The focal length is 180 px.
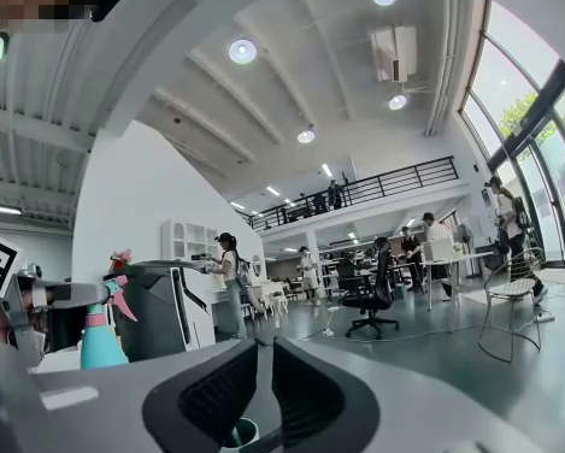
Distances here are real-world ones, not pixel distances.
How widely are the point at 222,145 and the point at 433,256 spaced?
21.400ft

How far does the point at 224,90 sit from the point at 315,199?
4.350m

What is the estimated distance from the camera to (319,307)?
12.428 feet

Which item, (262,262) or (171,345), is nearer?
(171,345)

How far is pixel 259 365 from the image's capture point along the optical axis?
1415 millimetres

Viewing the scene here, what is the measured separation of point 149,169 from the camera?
2.339 m

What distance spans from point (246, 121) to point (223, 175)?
2.664 meters

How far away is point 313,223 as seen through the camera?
5721mm

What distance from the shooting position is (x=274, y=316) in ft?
11.575

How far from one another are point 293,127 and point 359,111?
2232 millimetres

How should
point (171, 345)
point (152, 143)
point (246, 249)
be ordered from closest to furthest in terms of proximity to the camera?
point (171, 345) → point (152, 143) → point (246, 249)

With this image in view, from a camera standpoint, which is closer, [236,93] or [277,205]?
[236,93]

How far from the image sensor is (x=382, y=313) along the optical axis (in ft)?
8.168

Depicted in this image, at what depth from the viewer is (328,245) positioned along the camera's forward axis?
7.214 metres

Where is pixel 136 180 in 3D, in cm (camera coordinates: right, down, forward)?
(-200.1, -70.4, 208.2)

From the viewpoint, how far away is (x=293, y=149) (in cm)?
660.7

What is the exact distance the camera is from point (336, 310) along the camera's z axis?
10.958 feet

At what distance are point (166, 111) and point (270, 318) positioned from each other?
6025 mm

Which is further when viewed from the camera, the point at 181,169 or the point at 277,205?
the point at 277,205

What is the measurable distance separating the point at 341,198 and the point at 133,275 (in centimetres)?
603.0

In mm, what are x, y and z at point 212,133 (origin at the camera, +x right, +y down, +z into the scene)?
(-2198, -3085, 5422)

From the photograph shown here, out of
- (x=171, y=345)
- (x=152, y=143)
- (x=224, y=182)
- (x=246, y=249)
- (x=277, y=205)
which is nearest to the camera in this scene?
(x=171, y=345)

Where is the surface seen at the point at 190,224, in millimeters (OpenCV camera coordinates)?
(-1444, -52, 2680)
